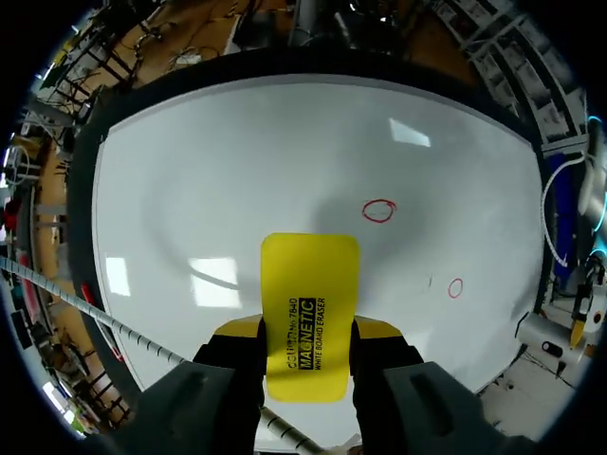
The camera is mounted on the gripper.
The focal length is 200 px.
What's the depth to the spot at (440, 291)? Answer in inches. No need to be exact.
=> The depth is 8 in.
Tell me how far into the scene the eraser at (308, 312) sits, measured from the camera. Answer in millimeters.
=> Close to 87 mm.
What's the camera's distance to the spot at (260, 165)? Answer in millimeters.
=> Somewhere near 177 mm.
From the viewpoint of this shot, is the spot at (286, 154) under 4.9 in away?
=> no
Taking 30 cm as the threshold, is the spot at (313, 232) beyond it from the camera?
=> no
